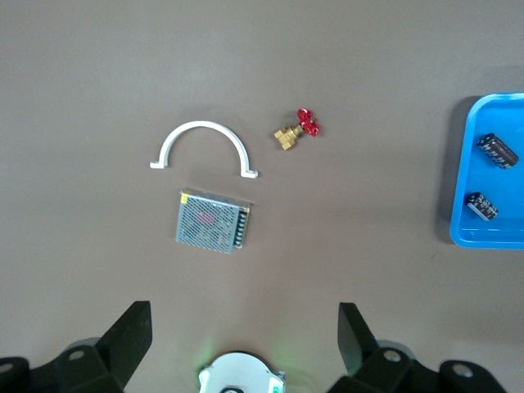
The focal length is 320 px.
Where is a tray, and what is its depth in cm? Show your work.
Pixel: (508, 183)
Edges: (486, 95), (486, 248)
Span in the image = 248 - 95 = 153 px
Actual span ≈ 26.4 cm
Depth = focal length * actual span / span in the image = 320 * 26.4 / 153 = 55.2 cm
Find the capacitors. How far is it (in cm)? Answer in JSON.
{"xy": [498, 150], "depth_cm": 51.5}
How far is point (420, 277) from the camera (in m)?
0.621
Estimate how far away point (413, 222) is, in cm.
59.3
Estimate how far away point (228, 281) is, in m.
0.664
